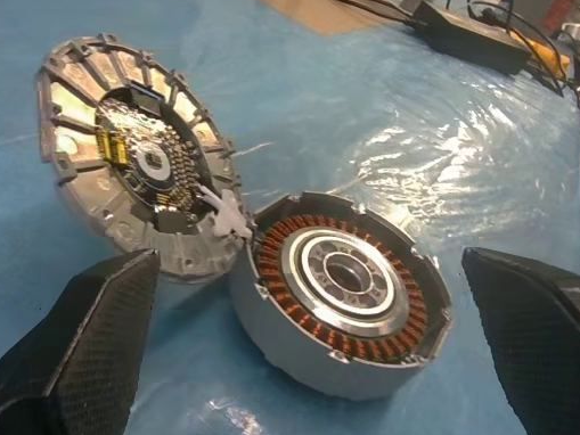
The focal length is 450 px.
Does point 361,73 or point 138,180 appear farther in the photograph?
point 361,73

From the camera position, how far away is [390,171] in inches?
13.70

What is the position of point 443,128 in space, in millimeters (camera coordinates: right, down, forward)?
(156, -91, 465)

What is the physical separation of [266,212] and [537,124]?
0.559m

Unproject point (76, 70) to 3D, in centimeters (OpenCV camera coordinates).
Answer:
(-7.1, -4.9, 14.4)

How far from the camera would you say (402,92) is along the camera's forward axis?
1.649ft

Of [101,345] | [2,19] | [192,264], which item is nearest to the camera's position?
[101,345]

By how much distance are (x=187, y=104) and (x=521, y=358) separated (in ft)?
0.510

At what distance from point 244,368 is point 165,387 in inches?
1.22

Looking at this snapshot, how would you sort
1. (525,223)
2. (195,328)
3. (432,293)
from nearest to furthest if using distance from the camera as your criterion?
(195,328), (432,293), (525,223)

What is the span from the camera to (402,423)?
0.581 feet

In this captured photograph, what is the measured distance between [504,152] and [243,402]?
0.425 metres

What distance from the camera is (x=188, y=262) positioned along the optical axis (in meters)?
0.147

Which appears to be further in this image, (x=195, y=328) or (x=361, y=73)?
(x=361, y=73)

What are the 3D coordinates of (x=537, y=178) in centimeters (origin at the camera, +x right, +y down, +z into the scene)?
(24.7, -3.9, 46.0)

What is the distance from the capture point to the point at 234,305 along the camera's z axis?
6.93 inches

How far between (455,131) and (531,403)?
432 mm

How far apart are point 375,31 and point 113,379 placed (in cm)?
69.3

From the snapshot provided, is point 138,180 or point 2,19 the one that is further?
point 2,19

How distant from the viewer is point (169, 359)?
0.525 feet

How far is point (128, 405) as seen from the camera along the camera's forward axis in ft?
0.267

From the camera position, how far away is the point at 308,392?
17.1 cm

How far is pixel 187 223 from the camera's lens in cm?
16.0
